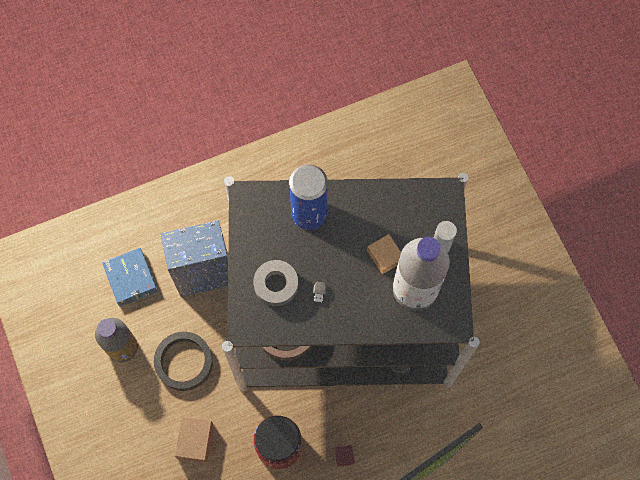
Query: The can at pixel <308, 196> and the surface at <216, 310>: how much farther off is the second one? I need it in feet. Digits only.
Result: 1.4
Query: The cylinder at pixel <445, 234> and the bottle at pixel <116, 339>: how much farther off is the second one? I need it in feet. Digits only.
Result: 0.8
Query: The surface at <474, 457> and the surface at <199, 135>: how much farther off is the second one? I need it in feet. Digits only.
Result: 2.8
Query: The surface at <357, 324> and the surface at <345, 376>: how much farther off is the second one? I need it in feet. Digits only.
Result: 1.0
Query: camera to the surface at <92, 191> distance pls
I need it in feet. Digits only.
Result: 8.5
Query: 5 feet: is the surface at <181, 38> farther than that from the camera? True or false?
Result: True.
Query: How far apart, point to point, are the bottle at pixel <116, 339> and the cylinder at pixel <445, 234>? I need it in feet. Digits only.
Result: 1.9
